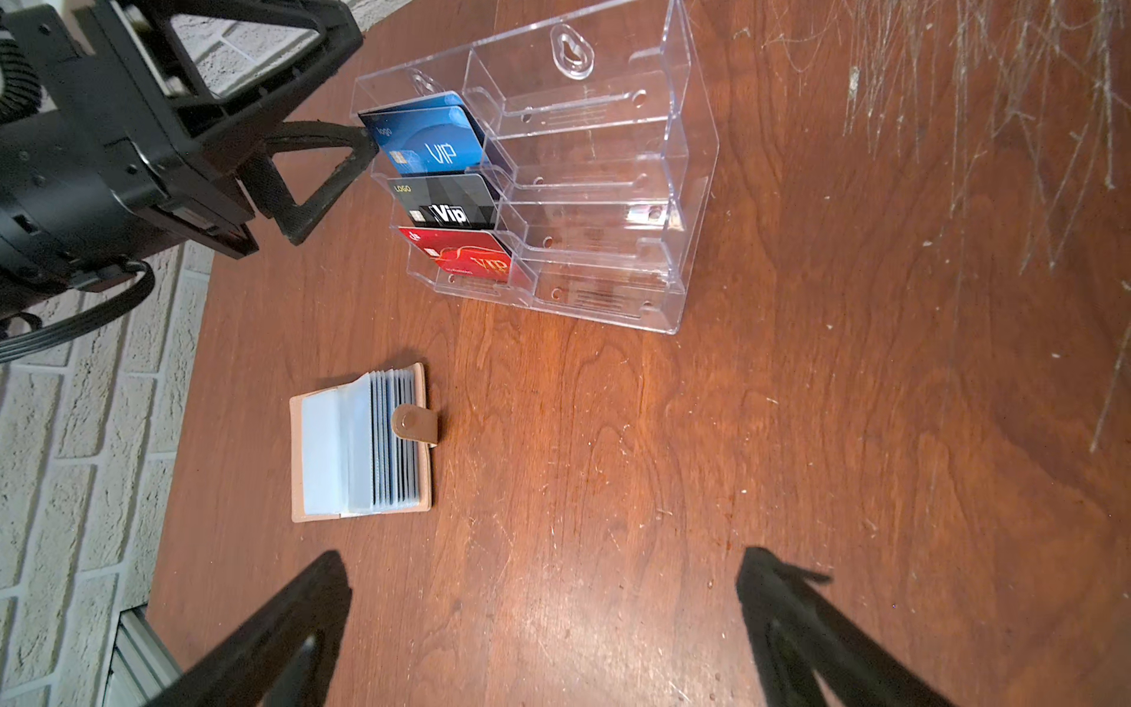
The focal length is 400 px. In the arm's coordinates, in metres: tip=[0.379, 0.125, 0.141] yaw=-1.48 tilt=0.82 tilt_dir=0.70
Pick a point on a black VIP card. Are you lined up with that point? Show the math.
Black VIP card: pixel (445, 202)
Going straight down, the gripper lands at: (680, 494)
Offset right in the picture ≈ -0.115 m
Offset up in the picture ≈ 0.156 m
Picture right, in the arm's axes = (cos(yaw), sin(yaw)) = (cos(-1.48), sin(-1.48)) = (0.091, -0.996)
Picture up, in the arm's axes = (-sin(yaw), cos(yaw)) = (0.996, 0.091)
Move = offset right * picture right + offset up * picture up = -0.115 * (0.091, -0.996) + 0.156 * (0.996, 0.091) = (0.145, 0.129) m
New position = tip + move = (0.379, 0.125) + (0.145, 0.129) = (0.524, 0.254) m
Distance to move = sqrt(0.145^2 + 0.129^2) = 0.194 m
Lined up (within 0.02 m)? 0.194 >= 0.02, so no
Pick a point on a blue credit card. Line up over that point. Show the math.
Blue credit card: pixel (426, 138)
Going straight down, the gripper lands at: (680, 494)
Offset right in the picture ≈ -0.105 m
Offset up in the picture ≈ 0.176 m
Picture right, in the arm's axes = (cos(yaw), sin(yaw)) = (cos(-1.48), sin(-1.48)) = (0.091, -0.996)
Picture up, in the arm's axes = (-sin(yaw), cos(yaw)) = (0.996, 0.091)
Move = offset right * picture right + offset up * picture up = -0.105 * (0.091, -0.996) + 0.176 * (0.996, 0.091) = (0.166, 0.121) m
New position = tip + move = (0.379, 0.125) + (0.166, 0.121) = (0.545, 0.246) m
Distance to move = sqrt(0.166^2 + 0.121^2) = 0.205 m
Lined up before moving (within 0.02 m)? 0.205 >= 0.02, so no
